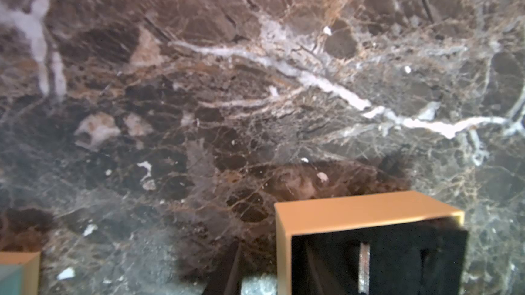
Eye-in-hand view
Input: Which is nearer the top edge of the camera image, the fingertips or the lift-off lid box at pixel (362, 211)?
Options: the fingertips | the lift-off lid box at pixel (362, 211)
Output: the lift-off lid box at pixel (362, 211)
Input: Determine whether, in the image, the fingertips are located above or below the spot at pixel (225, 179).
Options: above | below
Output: below
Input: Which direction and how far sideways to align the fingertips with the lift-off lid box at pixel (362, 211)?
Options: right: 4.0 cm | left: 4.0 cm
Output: right: 4.0 cm
